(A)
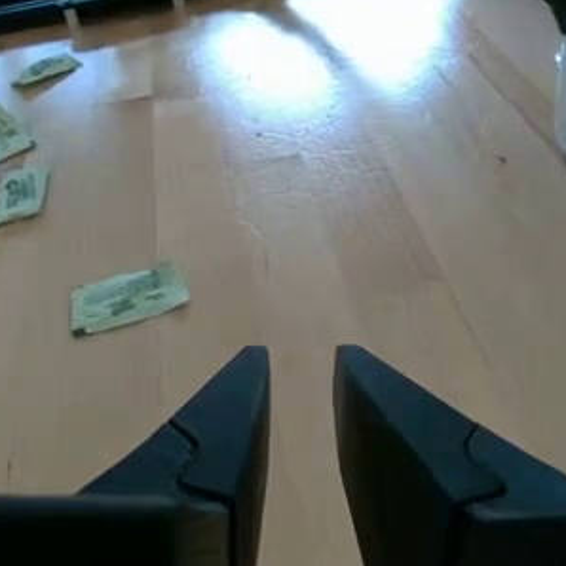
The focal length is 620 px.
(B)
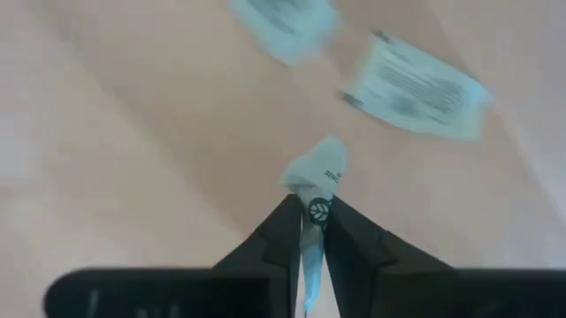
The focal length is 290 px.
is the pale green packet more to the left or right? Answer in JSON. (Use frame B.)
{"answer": "right"}
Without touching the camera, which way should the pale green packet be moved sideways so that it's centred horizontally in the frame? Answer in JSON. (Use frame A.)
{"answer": "right"}
